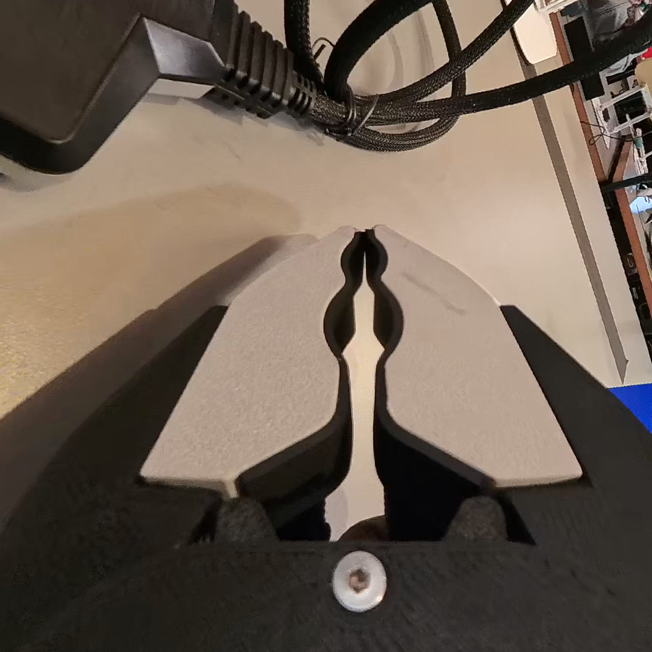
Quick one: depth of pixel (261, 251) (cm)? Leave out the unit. 13.8
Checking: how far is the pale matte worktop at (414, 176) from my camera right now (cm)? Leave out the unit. 20.7
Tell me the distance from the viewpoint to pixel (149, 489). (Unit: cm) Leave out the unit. 7.0
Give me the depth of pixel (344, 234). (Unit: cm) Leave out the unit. 11.8
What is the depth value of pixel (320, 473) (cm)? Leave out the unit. 7.7
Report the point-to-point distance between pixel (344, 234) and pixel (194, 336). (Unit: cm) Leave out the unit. 4.8
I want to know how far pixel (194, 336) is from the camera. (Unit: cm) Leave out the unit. 9.2
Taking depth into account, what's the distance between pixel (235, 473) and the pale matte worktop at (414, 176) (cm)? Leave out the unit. 17.4
